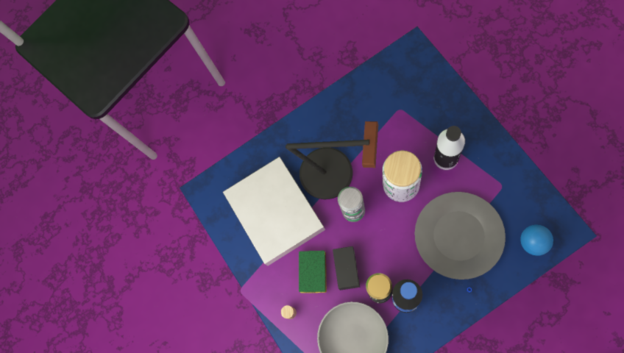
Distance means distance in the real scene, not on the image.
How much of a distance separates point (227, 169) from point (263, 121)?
790 millimetres

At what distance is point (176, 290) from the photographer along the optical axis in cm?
210.7

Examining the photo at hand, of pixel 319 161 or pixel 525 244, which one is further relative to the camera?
pixel 319 161

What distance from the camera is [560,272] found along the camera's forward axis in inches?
77.23

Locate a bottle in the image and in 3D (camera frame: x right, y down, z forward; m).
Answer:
[407, 296], at (0.177, 0.222, 1.111)

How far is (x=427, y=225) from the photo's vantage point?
1362 mm

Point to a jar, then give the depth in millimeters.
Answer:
(402, 176), 1262 millimeters

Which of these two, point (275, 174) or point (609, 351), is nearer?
point (275, 174)

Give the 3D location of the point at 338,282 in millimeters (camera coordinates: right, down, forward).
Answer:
(59, 232, 1315)

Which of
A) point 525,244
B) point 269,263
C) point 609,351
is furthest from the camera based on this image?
point 609,351

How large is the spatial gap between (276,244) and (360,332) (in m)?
0.271

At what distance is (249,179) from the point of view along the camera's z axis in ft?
4.645

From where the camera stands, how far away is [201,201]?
1457mm

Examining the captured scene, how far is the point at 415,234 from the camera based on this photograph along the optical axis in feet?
4.446

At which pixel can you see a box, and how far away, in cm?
(273, 211), 138.8 cm

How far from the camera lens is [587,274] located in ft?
6.395

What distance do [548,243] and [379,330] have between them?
40.6 cm

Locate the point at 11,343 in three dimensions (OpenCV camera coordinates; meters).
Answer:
(-1.071, 0.594, 2.133)

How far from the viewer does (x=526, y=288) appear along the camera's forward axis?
1.961 metres

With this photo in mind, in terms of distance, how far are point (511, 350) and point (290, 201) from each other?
3.289ft
